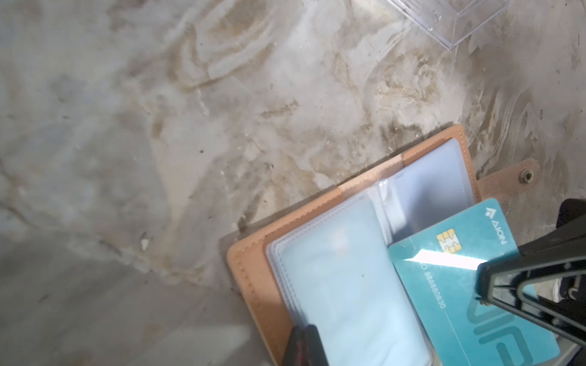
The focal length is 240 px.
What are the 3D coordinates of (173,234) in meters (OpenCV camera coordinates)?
(-0.042, 0.017, 0.085)

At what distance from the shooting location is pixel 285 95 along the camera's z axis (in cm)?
10.8

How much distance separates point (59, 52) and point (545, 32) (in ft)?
1.13

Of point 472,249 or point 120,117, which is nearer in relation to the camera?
point 120,117

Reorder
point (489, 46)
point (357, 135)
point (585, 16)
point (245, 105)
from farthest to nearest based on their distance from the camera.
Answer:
point (585, 16) → point (489, 46) → point (357, 135) → point (245, 105)

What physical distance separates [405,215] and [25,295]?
0.15 meters

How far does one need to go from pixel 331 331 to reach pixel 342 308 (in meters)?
0.01

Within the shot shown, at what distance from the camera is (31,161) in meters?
0.07

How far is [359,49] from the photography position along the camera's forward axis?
0.13 metres

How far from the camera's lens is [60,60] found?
0.255 feet

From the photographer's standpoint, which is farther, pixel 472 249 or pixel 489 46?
pixel 489 46

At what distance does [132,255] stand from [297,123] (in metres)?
0.08

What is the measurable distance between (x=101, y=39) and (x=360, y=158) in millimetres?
107

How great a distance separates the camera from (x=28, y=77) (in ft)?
0.24

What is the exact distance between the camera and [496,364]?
0.11m

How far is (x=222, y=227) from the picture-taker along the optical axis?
0.302 feet

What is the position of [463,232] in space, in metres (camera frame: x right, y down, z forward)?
(0.083, 0.023, 0.110)

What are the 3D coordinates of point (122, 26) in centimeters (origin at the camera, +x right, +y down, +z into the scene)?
(-5.5, -4.7, 8.5)

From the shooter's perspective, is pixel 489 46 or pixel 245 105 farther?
pixel 489 46

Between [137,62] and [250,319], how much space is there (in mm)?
95

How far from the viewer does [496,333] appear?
4.40 inches

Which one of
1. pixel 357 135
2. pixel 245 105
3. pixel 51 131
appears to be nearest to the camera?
pixel 51 131

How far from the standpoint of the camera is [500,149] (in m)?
0.18
